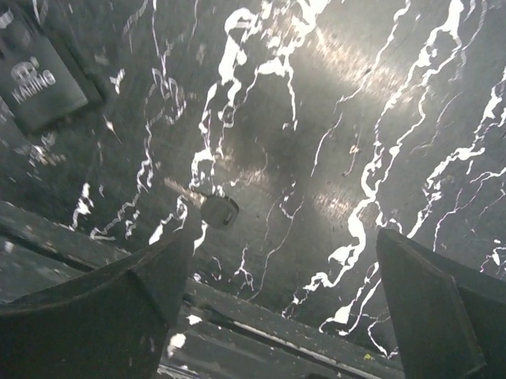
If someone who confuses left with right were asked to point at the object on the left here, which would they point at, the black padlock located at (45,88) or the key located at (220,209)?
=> the key
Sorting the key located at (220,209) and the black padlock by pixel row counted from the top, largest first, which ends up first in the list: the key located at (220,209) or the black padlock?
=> the key
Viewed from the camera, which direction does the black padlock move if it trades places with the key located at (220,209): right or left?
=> right
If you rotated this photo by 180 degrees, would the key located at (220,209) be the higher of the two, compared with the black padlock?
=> yes
